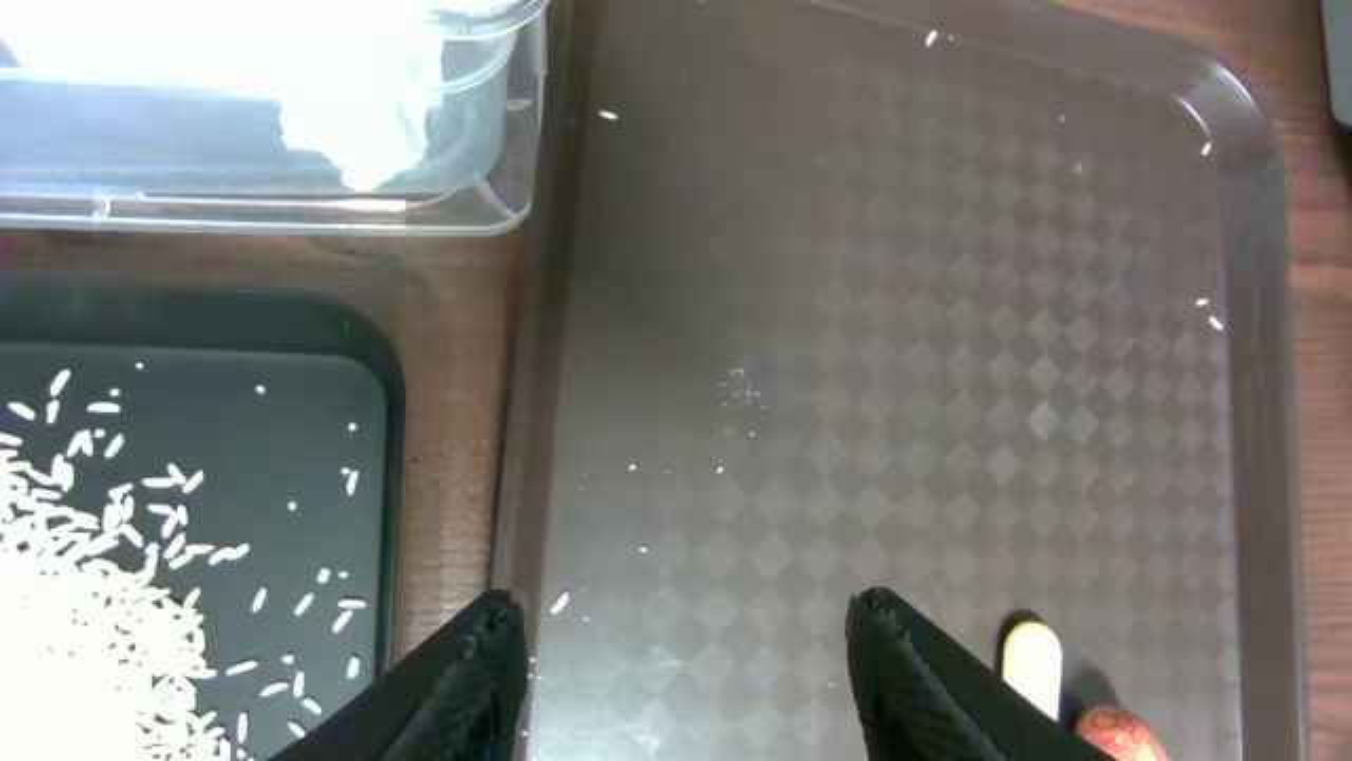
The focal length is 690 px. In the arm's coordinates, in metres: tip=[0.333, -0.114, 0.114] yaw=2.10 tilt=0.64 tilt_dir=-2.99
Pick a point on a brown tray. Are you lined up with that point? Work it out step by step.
Brown tray: pixel (903, 362)
Spot straight below the gripper: (572, 542)
Gap right in the picture ≈ 0.116 m
Gap up in the picture ≈ 0.061 m
Picture right, in the arm's axes = (cos(yaw), sin(yaw)) = (cos(2.10), sin(2.10)) = (-0.505, 0.863)
Picture up, in the arm's axes = (-sin(yaw), cos(yaw)) = (-0.863, -0.505)
Move = gap right × picture right + gap up × picture up = 0.116 × (-0.505, 0.863) + 0.061 × (-0.863, -0.505) = (-0.111, 0.069) m
Goal = tip + move = (0.333, -0.114) + (-0.111, 0.069) = (0.222, -0.045) m
Length of the move = √((-0.111)² + 0.069²) = 0.131 m
Lined up (within 0.02 m)? 0.131 ≥ 0.02, so no
